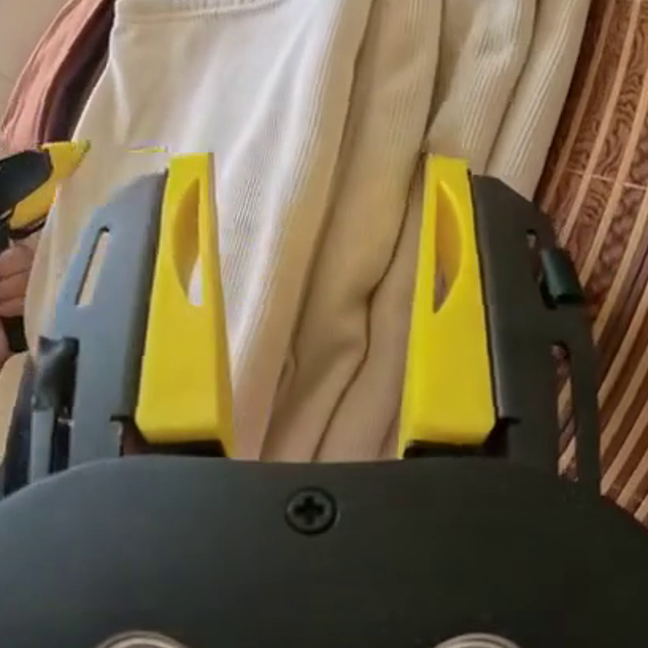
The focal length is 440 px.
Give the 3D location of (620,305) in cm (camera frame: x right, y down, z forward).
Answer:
(9.5, 0.1, 12.8)

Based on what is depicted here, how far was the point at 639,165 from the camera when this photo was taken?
0.406 ft

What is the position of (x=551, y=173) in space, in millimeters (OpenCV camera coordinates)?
(84, -50, 144)

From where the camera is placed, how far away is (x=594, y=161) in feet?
0.440

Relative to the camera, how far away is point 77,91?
55.3cm

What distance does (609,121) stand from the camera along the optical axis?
0.426 feet

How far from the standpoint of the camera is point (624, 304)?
127mm

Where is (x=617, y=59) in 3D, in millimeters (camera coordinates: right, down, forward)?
(114, -90, 126)

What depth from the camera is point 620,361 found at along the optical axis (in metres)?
0.127

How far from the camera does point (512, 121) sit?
140mm

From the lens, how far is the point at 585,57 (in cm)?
13.4

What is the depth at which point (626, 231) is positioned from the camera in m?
0.127
